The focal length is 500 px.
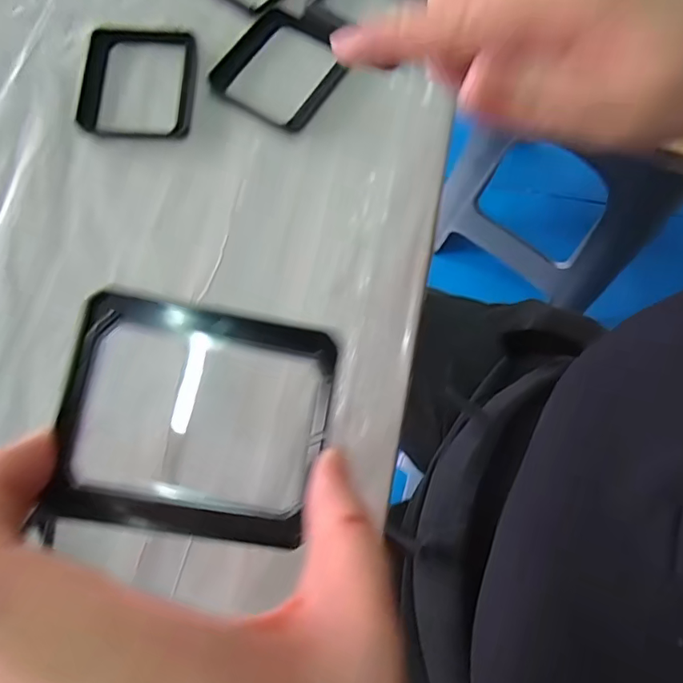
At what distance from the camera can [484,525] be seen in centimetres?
31.8

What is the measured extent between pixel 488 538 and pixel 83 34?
41.6 centimetres

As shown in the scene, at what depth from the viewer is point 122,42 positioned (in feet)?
1.077

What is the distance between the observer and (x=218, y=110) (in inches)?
12.38

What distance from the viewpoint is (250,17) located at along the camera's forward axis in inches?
13.29

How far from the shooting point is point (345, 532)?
131mm

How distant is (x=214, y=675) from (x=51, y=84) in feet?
1.181

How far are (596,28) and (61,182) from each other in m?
0.281

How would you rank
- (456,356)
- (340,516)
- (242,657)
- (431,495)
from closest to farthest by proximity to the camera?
(242,657) < (340,516) < (431,495) < (456,356)

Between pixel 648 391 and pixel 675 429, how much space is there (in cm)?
1.9

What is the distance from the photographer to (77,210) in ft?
0.938

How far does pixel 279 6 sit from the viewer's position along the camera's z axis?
0.337m

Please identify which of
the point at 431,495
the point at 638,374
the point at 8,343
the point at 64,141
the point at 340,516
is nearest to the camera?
the point at 340,516

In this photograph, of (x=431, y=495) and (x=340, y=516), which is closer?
(x=340, y=516)

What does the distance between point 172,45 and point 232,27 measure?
4.2 centimetres

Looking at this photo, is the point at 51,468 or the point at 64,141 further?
the point at 64,141

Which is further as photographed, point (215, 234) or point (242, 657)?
point (215, 234)

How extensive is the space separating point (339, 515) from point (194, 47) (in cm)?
32.1

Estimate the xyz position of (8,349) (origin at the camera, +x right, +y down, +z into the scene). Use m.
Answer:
(-0.179, 0.004, 0.267)

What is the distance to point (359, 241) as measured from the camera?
0.949ft

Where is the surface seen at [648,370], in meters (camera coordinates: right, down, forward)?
(0.133, 0.012, 0.214)

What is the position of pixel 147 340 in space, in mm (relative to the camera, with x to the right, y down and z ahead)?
(-61, 0, 158)

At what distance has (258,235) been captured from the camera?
0.290m
